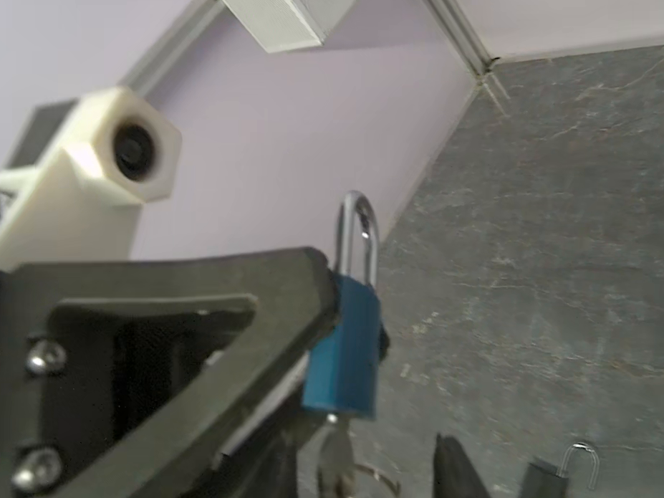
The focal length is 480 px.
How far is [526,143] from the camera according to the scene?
2.039ft

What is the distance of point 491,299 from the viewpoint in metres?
0.536

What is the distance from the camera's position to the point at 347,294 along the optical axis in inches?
4.04

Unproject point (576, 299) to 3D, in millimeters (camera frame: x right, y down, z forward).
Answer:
(240, 44, 465)

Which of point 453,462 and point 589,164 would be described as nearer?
point 453,462

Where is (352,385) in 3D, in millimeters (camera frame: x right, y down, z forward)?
(5, 25, 100)

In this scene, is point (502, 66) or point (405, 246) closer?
point (405, 246)

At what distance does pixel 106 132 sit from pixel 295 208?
1.771 ft

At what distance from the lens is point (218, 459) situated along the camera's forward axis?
11.8cm

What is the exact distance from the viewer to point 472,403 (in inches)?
19.21

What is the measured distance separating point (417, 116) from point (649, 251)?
0.431 metres

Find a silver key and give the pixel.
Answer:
[335, 461]

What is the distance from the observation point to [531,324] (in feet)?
1.593

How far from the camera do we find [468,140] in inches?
28.15

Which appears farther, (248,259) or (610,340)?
(610,340)

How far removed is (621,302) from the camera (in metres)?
0.432

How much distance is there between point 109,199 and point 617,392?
40.8 centimetres

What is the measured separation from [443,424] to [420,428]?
2.9 centimetres
